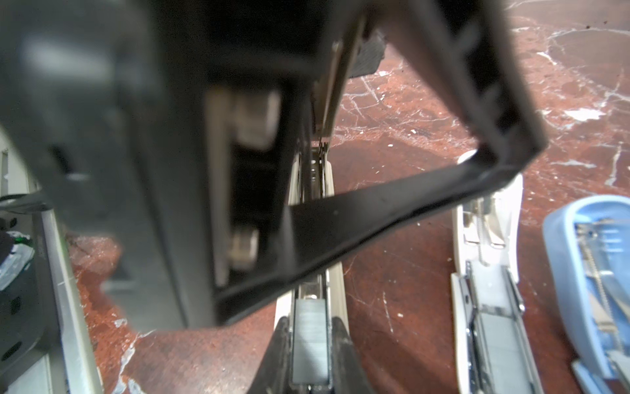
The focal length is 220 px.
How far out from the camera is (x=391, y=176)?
17.0 cm

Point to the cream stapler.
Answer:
(338, 290)

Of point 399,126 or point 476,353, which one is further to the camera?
point 399,126

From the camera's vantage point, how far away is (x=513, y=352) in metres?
0.09

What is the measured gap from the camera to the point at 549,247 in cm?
9.2

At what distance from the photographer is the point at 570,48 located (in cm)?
22.0

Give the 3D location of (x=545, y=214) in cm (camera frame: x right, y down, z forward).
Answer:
(14.0, 0.8, 13.0)

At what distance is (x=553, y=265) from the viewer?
9.2 centimetres

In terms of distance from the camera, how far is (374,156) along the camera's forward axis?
186 millimetres

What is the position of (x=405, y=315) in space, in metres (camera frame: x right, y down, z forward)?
(0.051, 0.056, 0.114)

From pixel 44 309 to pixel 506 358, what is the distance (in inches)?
10.60

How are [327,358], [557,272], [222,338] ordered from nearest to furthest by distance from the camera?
[327,358] < [557,272] < [222,338]

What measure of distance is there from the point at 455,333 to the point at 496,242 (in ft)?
0.15

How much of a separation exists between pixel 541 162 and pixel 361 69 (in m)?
0.14

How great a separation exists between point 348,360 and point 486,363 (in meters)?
0.07

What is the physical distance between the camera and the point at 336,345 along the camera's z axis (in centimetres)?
6.6

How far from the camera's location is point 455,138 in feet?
0.59

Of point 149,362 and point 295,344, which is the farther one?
point 149,362
